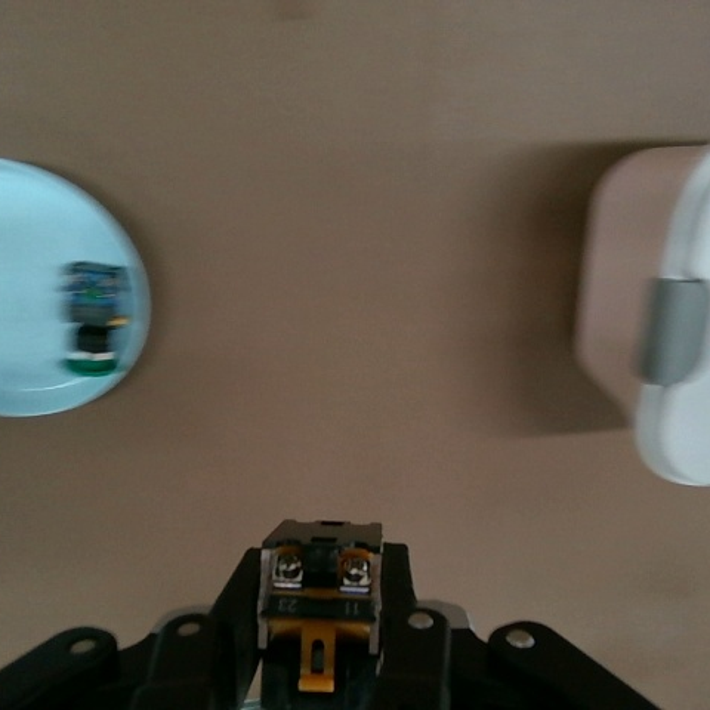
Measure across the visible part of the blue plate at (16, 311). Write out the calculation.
Actual span ≈ 18.1 cm
Endpoints: (16, 163), (16, 416)
Span in the image = 416 − 163 = 253 px
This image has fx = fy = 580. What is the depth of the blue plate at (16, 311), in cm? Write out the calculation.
Distance from the camera = focal length × actual span / span in the image = 580 × 18.1 / 253 = 41.5 cm
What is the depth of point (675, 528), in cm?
60.2
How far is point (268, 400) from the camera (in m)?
0.471
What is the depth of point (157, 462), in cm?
47.6
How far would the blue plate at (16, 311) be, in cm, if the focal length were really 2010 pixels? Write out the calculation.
Distance from the camera = focal length × actual span / span in the image = 2010 × 18.1 / 253 = 143.8 cm
